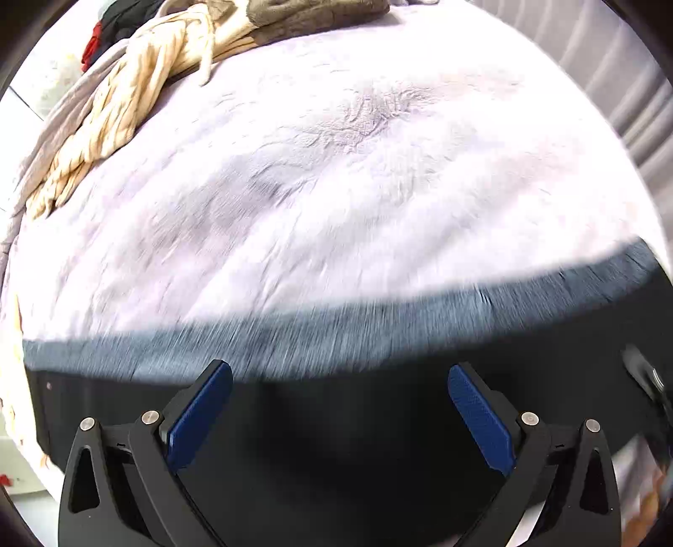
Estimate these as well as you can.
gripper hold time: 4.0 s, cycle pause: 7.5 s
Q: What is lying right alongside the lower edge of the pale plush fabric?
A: A black fabric item with a fuzzy blue-grey band lies along its lower edge.
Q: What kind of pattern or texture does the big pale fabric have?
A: It looks soft and plush, with faint embossed or crushed markings across its surface.
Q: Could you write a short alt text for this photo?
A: A black gripper with blue pads reaches toward a pile of fabrics, including a large pale plush cloth and a black item with a blue-grey band.
Q: distance from camera to the point @ (336,454)? (Unit: inches) Round it. Leave out the unit.
A: 4
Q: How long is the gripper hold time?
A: 4.0 s
